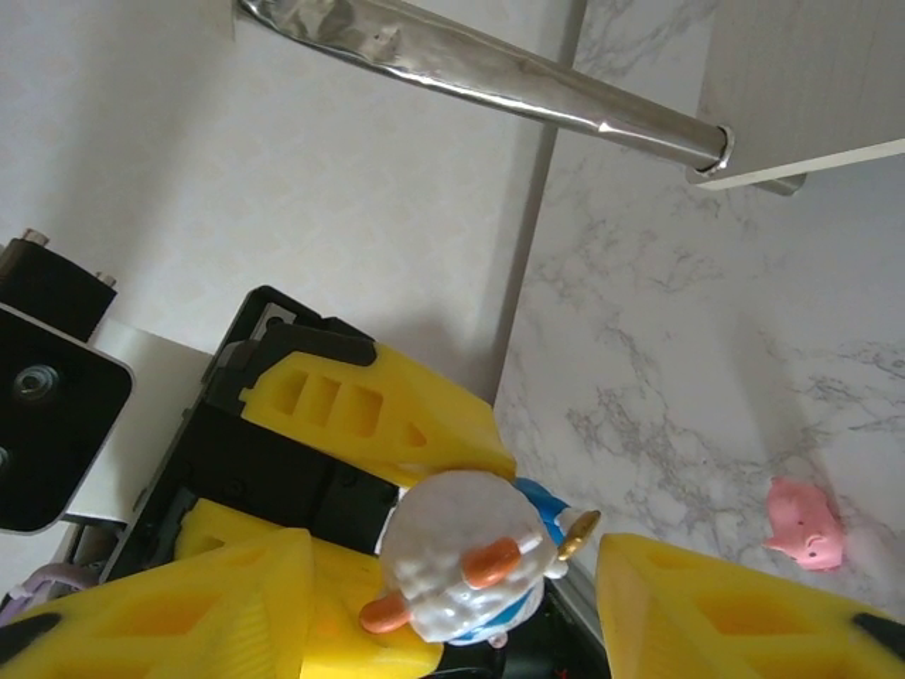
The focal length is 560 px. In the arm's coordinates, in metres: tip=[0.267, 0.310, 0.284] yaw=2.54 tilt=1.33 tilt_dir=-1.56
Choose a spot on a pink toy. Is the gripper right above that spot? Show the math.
Pink toy: at (802, 524)
Going straight down, the gripper lands at: (455, 559)
Offset right in the image ≈ -0.117 m (measured parallel to the ground, though from here the point appears right of the landing spot)
Offset up in the image ≈ 0.043 m
Image right, in the arm's axes = (cos(yaw), sin(yaw)) = (cos(2.54), sin(2.54)) = (-0.824, 0.566)
Image up, in the arm's axes = (-sin(yaw), cos(yaw)) = (-0.566, -0.824)
Move = offset right × image right + offset up × image up = -0.117 × (-0.824, 0.566) + 0.043 × (-0.566, -0.824) = (0.072, -0.102) m
Goal = tip + move = (0.267, 0.310) + (0.072, -0.102) = (0.339, 0.208) m
Distance to move = √(0.072² + (-0.102)²) = 0.125 m
Lined up (within 0.02 m)? 0.125 ≥ 0.02, so no
